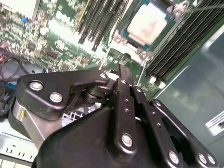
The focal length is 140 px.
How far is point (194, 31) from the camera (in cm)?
19.6
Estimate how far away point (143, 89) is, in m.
0.25
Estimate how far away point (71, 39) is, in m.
0.20
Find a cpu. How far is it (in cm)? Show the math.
Pixel: (147, 24)
Edges: (134, 16), (160, 33)
Span in the image = √((160 − 134)² + (33 − 16)²) = 31 px
Actual span ≈ 4.3 cm
Distance = focal length × actual span ÷ span in the image = 140 × 4.3 ÷ 31 = 19.4 cm
